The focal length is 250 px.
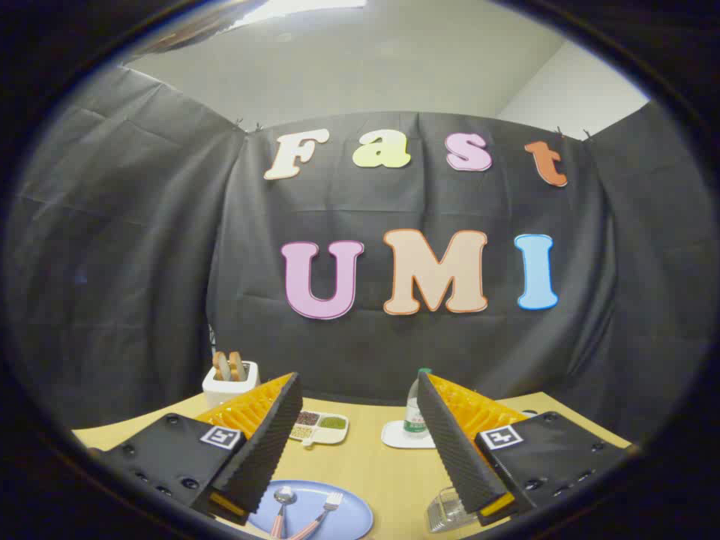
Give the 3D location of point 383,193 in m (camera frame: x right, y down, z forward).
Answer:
(0.084, -0.320, 0.857)

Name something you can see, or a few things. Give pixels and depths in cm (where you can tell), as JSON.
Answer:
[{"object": "tan wooden table", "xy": [363, 461], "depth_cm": 35.7}, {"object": "wire cutlery holder", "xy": [446, 509]}]

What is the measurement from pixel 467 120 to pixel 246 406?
1269mm

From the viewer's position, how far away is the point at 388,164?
2.876 ft

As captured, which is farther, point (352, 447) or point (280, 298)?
point (280, 298)

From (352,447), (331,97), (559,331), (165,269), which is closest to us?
(352,447)

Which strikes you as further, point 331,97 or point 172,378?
point 331,97

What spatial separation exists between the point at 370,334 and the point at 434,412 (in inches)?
27.21

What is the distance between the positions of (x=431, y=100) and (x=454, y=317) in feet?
4.916

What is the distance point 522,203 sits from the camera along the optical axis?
0.744 m

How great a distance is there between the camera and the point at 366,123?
93.1 centimetres

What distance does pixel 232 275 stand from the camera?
0.905m

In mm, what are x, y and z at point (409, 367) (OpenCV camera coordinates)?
(161, 362, 731)

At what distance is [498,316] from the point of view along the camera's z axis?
27.57 inches

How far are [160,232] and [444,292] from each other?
3.583 ft

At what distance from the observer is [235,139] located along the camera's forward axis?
3.498ft

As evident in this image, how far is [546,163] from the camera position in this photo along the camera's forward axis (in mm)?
742

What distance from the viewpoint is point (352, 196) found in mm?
877
